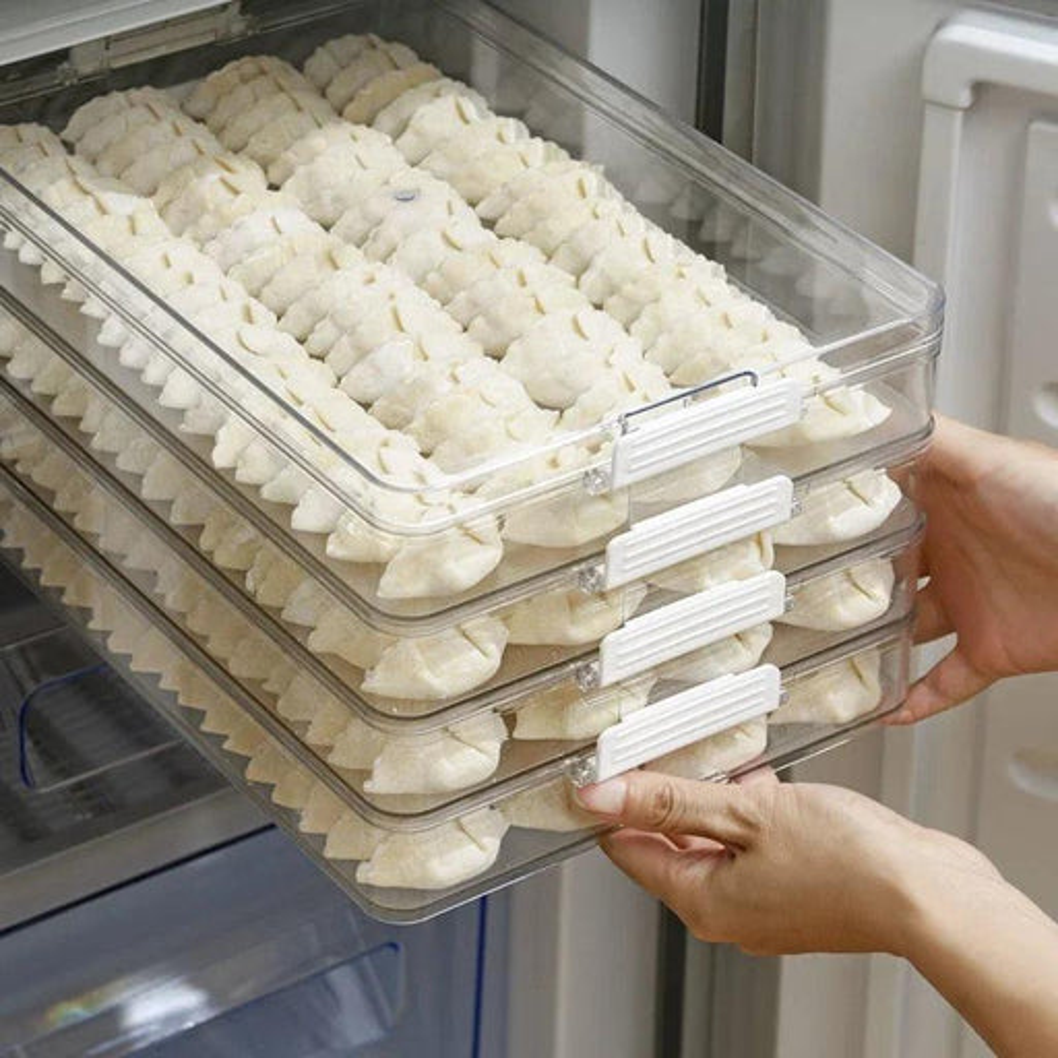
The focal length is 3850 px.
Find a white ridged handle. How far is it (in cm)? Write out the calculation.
Pixel: (697, 530)
Edges: (604, 567), (792, 490)
Size in pixels = sqrt((792 - 604)^2 + (567 - 490)^2) = 203 px
Actual size ≈ 7.8 cm
Distance = focal length * actual size / size in pixels = 3850 * 7.8 / 203 = 147.9 cm
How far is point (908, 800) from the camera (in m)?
1.82
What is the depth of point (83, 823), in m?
1.73
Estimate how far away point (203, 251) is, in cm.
159.6
